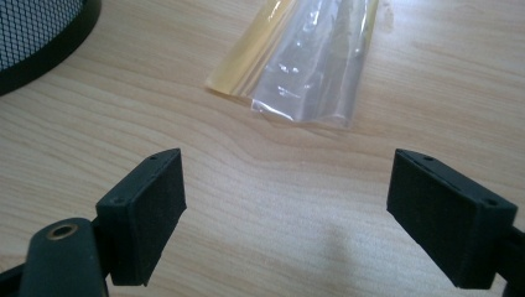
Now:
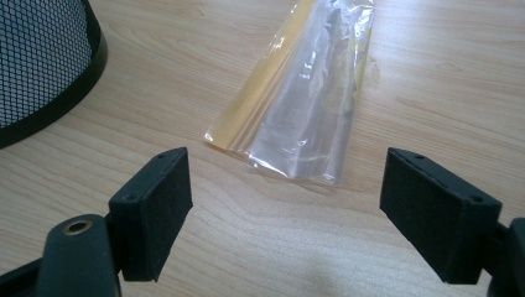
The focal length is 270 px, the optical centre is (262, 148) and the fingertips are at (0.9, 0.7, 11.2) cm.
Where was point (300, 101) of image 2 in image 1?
[307, 47]
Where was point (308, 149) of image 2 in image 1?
[316, 92]
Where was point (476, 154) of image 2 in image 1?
[496, 97]
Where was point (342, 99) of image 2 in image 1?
[352, 43]
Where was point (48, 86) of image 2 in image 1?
[37, 34]
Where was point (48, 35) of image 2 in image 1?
out of view
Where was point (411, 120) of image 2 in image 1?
[427, 65]
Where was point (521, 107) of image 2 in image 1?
out of view
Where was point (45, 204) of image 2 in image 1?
[42, 152]
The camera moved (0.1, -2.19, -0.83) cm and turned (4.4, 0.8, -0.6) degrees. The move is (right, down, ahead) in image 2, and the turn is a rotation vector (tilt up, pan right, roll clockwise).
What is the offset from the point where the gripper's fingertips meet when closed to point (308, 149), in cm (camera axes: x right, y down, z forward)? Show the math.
Match in image 1: (316, 92)
Lens distortion: small
Without the rotation = (316, 92) rotated by (-4.4, -0.8, 0.6) degrees = (312, 114)
Parallax in y = 114 - 149 = -35 px
Pixels from centre = 114 - 148 = -34 px
Depth = (focal length * move down - pixels from centre * move ahead) / parallax = (270 * (-2.19) - (-34) * (-0.83)) / (-35) = (-591.3 - 28.22) / (-35) = -619.52 / (-35) = 17.7 cm
Right of the camera = (x - centre x) * depth / focal length = (308 - 262) * 17.7 / 270 = 3.0 cm
Down from the camera = (y - centre y) * depth / focal length = (149 - 148) * 17.7 / 270 = 0.1 cm
Offset = (right, down, depth) - fingertips = (3.0, 0.1, 17.7) - (0.9, 0.7, 11.2) = (2.1, -0.6, 6.5) cm
Between the fingers? no
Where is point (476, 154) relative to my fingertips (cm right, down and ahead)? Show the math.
Match in image 1: (496, 97)
Lens distortion: small
Without the rotation = (496, 97) rotated by (-4.4, -0.8, 0.6) degrees = (487, 121)
Parallax in y = 121 - 154 = -33 px
Pixels from centre = 121 - 148 = -27 px
Depth = (focal length * move down - pixels from centre * move ahead) / parallax = (270 * (-2.19) - (-27) * (-0.83)) / (-33) = (-591.3 - 22.41) / (-33) = -613.71 / (-33) = 18.6 cm
Right of the camera: about 14.9 cm
Down from the camera: about 0.4 cm
Offset = (right, down, depth) - fingertips = (14.9, 0.4, 18.6) - (0.9, 0.7, 11.2) = (14.0, -0.3, 7.4) cm
Between the fingers? no
